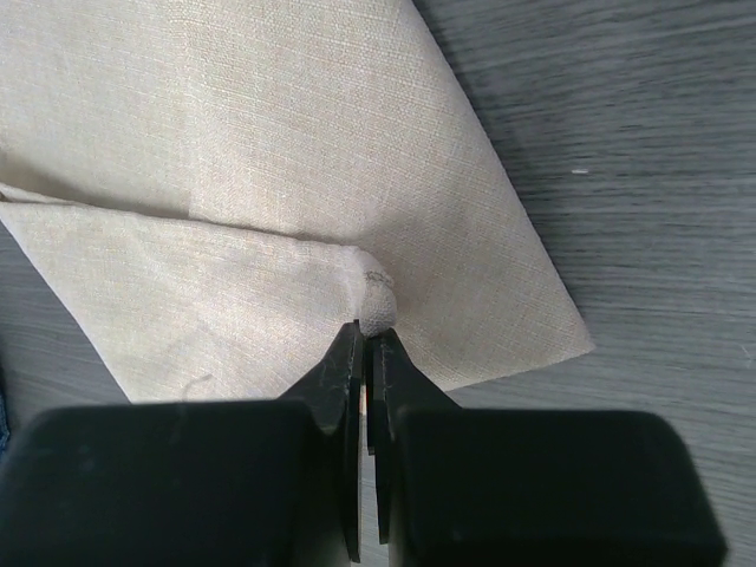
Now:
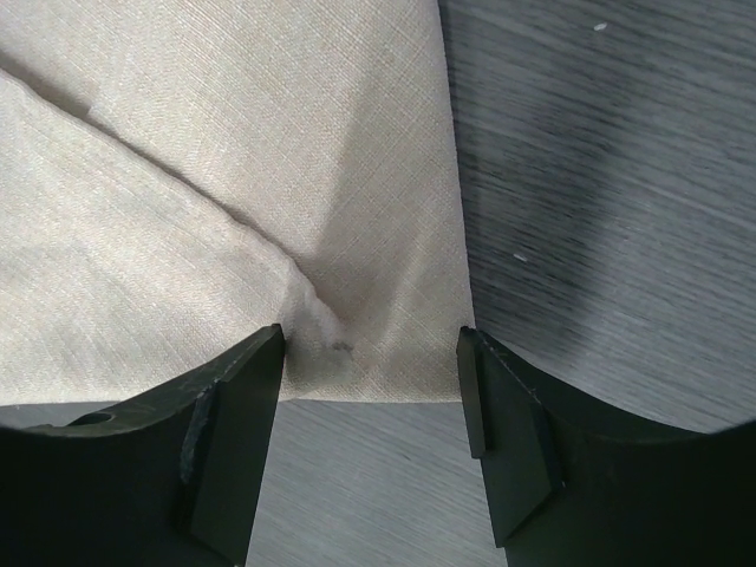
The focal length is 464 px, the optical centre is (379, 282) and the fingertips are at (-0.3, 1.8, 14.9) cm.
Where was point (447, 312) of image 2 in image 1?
[519, 257]
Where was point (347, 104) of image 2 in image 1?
[359, 102]
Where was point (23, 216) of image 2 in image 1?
[161, 319]
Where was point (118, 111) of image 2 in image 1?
[207, 204]
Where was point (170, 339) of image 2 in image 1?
[280, 372]
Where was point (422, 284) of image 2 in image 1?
[482, 234]
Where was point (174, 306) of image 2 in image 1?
[274, 343]
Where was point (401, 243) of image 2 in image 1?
[446, 204]
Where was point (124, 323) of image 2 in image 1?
[247, 375]
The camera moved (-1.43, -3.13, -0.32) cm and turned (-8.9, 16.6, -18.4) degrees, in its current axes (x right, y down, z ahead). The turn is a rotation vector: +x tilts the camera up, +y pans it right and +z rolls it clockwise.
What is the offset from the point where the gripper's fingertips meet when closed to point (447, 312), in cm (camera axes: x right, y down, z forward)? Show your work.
Same point in image 1: (519, 257)
Lens distortion: small
With the camera's turn undone = (519, 257) rotated by (8.9, -16.6, 18.4) degrees = (396, 210)
Disparity in y = 210 - 312 = -102 px
Pixels from centre = 210 - 282 = -72 px
Depth = (focal length * move down - pixels from centre * move ahead) / disparity = (464 * (-3.13) - (-72) * (-0.32)) / (-102) = (-1452.32 - 23.04) / (-102) = -1475.36 / (-102) = 14.5 cm
Right of the camera = (x - centre x) * depth / focal length = (447 - 379) * 14.5 / 464 = 2.1 cm
Down from the camera = (y - centre y) * depth / focal length = (312 - 282) * 14.5 / 464 = 0.9 cm
From the fingertips = (right, down, depth) - fingertips = (2.1, 0.9, 14.5) - (-0.3, 1.8, 14.9) = (2.4, -0.9, -0.4) cm
Between the fingers? maybe
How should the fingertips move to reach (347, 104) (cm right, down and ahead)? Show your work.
Same point in image 1: (359, 102)
Lens distortion: small
With the camera's turn undone = (359, 102) rotated by (8.9, -16.6, 18.4) degrees = (293, -15)
Disparity in y = -15 - 104 = -119 px
Pixels from centre = -15 - 282 = -297 px
Depth = (focal length * move down - pixels from centre * move ahead) / disparity = (464 * (-3.13) - (-297) * (-0.32)) / (-119) = (-1452.32 - 95.04) / (-119) = -1547.36 / (-119) = 13.0 cm
Right of the camera = (x - centre x) * depth / focal length = (347 - 379) * 13.0 / 464 = -0.9 cm
Down from the camera = (y - centre y) * depth / focal length = (104 - 282) * 13.0 / 464 = -5.0 cm
From the fingertips = (right, down, depth) - fingertips = (-0.9, -5.0, 13.0) - (-0.3, 1.8, 14.9) = (-0.6, -6.8, -1.9) cm
Between the fingers? no
